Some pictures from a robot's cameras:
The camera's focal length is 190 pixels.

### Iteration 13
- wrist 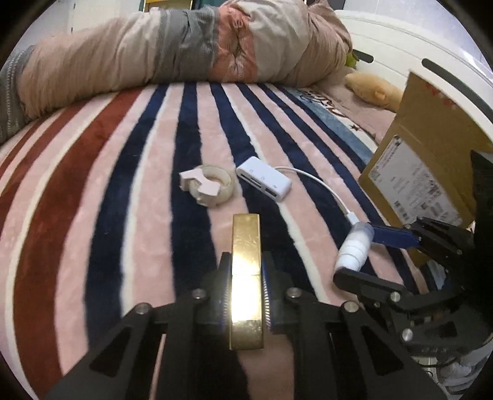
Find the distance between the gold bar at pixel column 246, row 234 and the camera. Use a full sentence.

The distance between the lens and the gold bar at pixel column 246, row 234 is 12 centimeters.


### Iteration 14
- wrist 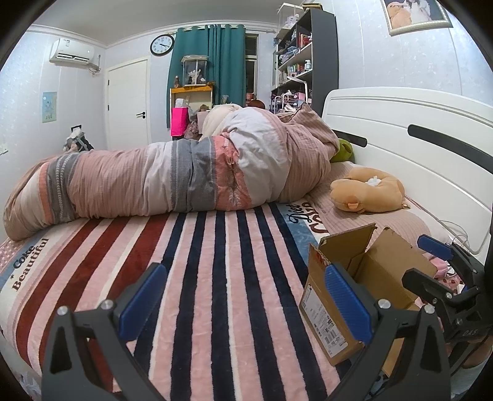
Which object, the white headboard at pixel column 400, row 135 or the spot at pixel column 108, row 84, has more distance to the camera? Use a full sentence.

Of the white headboard at pixel column 400, row 135 and the spot at pixel column 108, row 84, the one sitting further away is the spot at pixel column 108, row 84.

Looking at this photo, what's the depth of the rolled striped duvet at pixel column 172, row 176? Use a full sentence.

The scene depth at the rolled striped duvet at pixel column 172, row 176 is 56 centimeters.

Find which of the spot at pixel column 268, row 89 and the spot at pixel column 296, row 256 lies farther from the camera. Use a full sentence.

When the spot at pixel column 268, row 89 and the spot at pixel column 296, row 256 are compared by camera distance, the farther is the spot at pixel column 268, row 89.

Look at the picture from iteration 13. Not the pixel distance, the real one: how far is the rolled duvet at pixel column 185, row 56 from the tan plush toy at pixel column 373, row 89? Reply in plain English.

Straight-line distance, the rolled duvet at pixel column 185, row 56 to the tan plush toy at pixel column 373, row 89: 48 centimeters.

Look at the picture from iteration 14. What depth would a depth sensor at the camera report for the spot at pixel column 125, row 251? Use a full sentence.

Looking through the camera, the spot at pixel column 125, row 251 is about 45 centimeters away.

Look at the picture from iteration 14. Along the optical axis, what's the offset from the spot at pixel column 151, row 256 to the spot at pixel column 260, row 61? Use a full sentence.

Taking the spot at pixel column 151, row 256 as the reference, the spot at pixel column 260, row 61 is farther away by 185 centimeters.

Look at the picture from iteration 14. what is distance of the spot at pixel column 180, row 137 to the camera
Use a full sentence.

The range from the camera to the spot at pixel column 180, row 137 is 243 centimeters.

